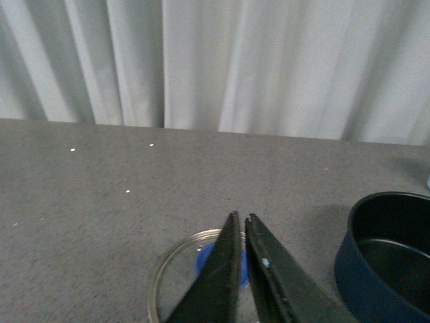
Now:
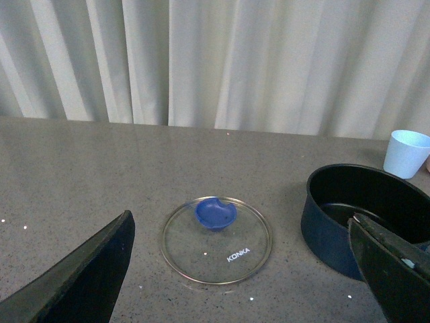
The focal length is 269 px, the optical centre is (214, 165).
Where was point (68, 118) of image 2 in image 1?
[48, 120]
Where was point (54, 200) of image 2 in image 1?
[17, 234]
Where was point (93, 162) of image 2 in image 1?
[73, 178]
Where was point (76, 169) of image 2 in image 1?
[50, 187]
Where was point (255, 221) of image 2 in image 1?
hidden
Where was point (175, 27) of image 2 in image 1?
[169, 9]
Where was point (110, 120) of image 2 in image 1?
[97, 122]
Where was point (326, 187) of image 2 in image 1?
[366, 220]
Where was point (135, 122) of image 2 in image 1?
[125, 123]
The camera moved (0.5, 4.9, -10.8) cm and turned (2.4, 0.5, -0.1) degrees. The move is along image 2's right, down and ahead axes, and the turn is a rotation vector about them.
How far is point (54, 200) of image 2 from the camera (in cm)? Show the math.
In image 1: (17, 234)
Lens distortion: small
With the camera's turn undone = (17, 234) rotated by (-2.4, -0.5, 0.1) degrees = (11, 246)
Disparity in y = 246 − 200 = 46 px
Pixels from centre = 246 − 165 = 81 px
Depth = (focal length × move down − pixels from centre × move ahead) ÷ disparity = (269 × 4.9 − 81 × (-10.8)) ÷ 46 = (1318.1 − (-874.8)) ÷ 46 = 2192.9 ÷ 46 = 47.7 cm
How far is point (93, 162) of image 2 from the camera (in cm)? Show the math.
In image 1: (73, 178)
Lens distortion: small
With the camera's turn undone = (73, 178) rotated by (-2.4, -0.5, 0.1) degrees = (70, 189)
Disparity in y = 189 − 162 = 27 px
Pixels from centre = 189 − 165 = 24 px
Depth = (focal length × move down − pixels from centre × move ahead) ÷ disparity = (269 × 4.9 − 24 × (-10.8)) ÷ 27 = (1318.1 − (-259.2)) ÷ 27 = 1577.3 ÷ 27 = 58.4 cm
